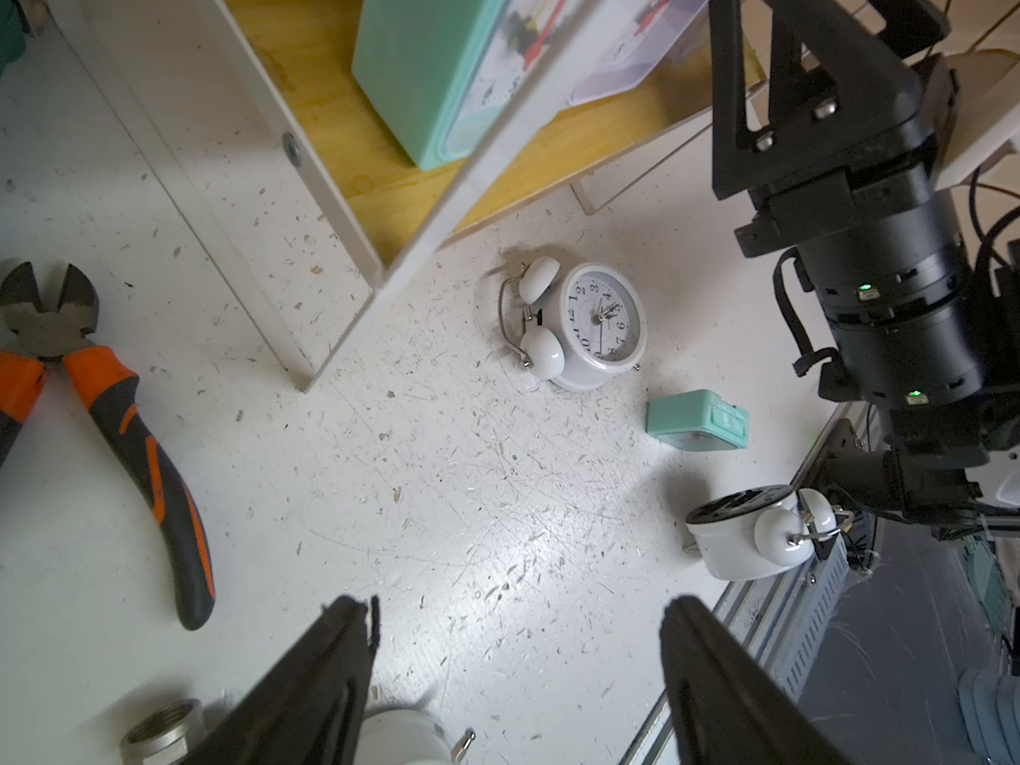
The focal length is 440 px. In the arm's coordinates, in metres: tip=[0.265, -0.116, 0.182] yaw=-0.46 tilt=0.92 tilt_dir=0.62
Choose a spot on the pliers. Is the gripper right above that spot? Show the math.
Pliers: at (0, 395)
Going straight down, the gripper lands at: (345, 559)
Error right in the picture ≈ -0.135 m
Error up in the picture ≈ 0.060 m
Picture right, in the arm's axes = (cos(yaw), sin(yaw)) = (cos(-0.46), sin(-0.46)) = (0.896, -0.444)
Picture up, in the arm's axes = (-sin(yaw), cos(yaw)) = (0.444, 0.896)
Move = error right × picture right + error up × picture up = -0.135 × (0.896, -0.444) + 0.060 × (0.444, 0.896) = (-0.094, 0.114) m
New position = tip + move = (0.265, -0.116) + (-0.094, 0.114) = (0.171, -0.002) m
Length of the move = √((-0.094)² + 0.114²) = 0.148 m
Lined up (within 0.02 m)? 0.148 ≥ 0.02, so no
